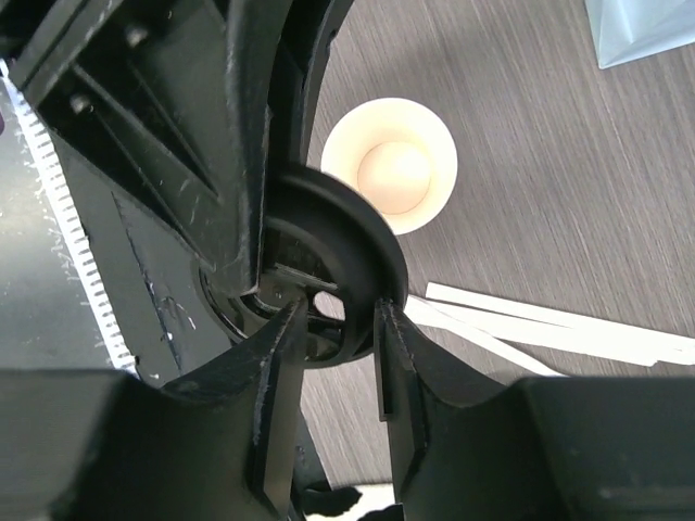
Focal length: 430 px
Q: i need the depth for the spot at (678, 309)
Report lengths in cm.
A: 34.3 centimeters.
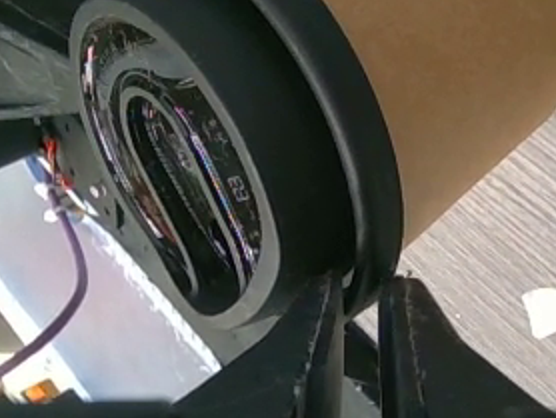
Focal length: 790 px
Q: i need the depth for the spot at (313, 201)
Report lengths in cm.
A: 13.3 centimeters.
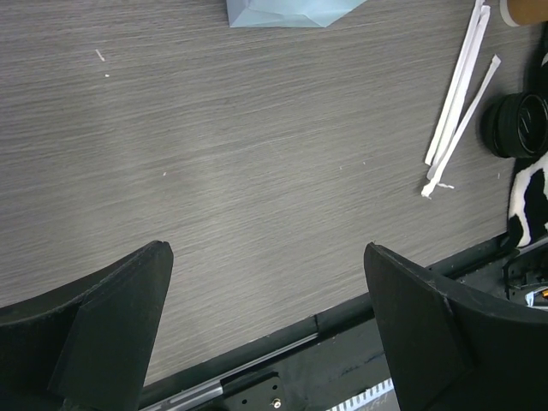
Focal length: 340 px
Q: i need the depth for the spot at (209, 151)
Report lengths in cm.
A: 34.9 centimeters.
